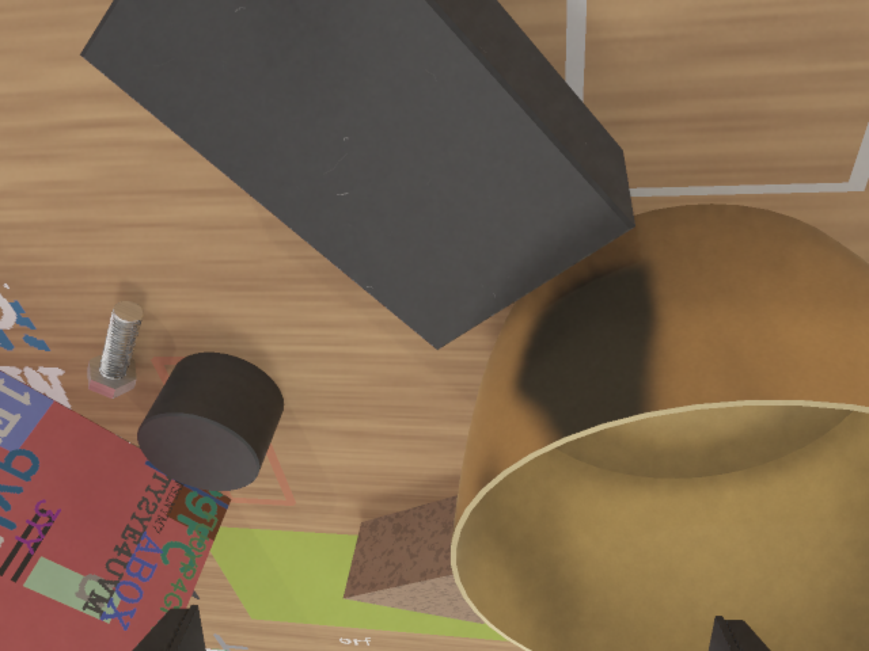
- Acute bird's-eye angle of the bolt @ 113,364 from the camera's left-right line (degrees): 63
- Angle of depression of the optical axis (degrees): 48
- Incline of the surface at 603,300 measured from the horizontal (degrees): 85
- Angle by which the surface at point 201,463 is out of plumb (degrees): 90
